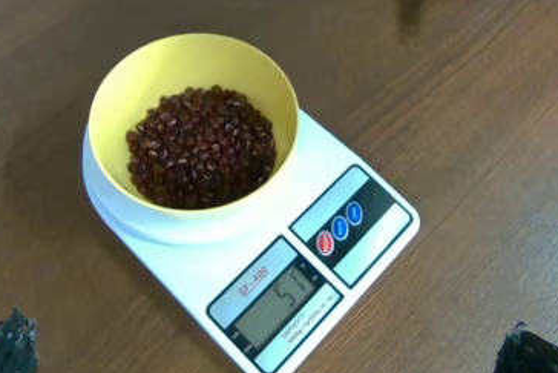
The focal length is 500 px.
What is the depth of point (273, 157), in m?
0.319
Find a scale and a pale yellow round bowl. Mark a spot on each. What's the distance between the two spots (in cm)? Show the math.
Scale: at (267, 273), depth ≈ 31.1 cm
Pale yellow round bowl: at (200, 60), depth ≈ 32.2 cm
Difference across the image ≈ 14.2 cm
Depth difference = 32.2 − 31.1 = 1.1 cm
Distance = √(difference across the image² + depth difference²) = √(14.2² + 1.1²) = 14.2 cm
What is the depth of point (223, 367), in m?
0.305
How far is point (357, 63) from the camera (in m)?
0.411
